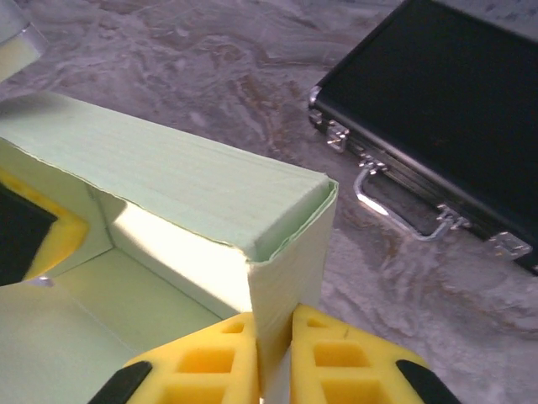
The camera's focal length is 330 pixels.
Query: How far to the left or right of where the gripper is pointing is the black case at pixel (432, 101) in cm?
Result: 16.5 centimetres right
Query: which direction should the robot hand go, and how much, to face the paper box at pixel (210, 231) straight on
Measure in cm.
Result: 1.3 centimetres left; 3.8 centimetres up
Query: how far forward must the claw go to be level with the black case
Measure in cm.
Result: ~27.4 centimetres
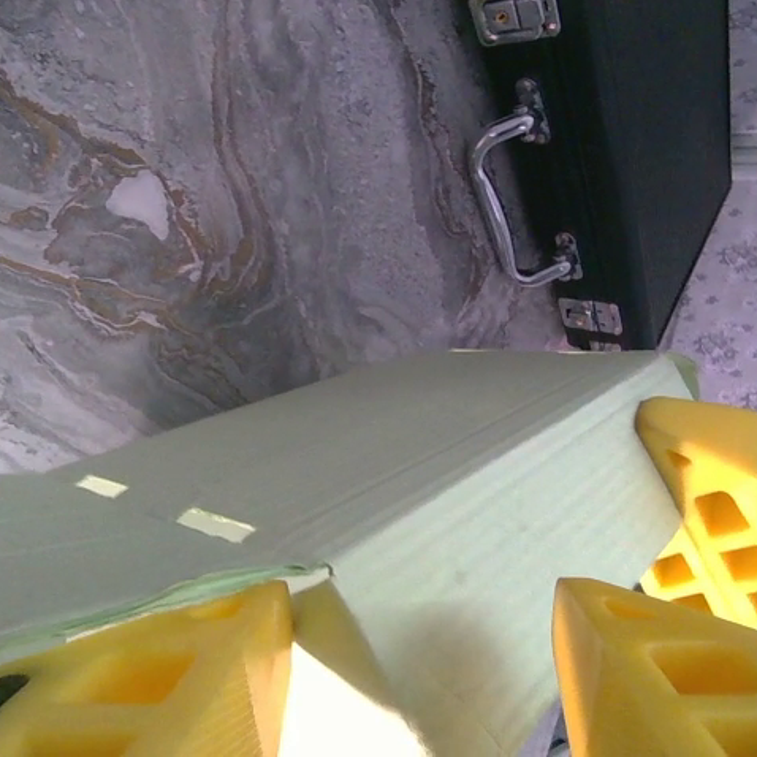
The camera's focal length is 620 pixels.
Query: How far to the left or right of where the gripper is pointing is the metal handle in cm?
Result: 5.0 centimetres right
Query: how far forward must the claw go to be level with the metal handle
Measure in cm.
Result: ~26.3 centimetres
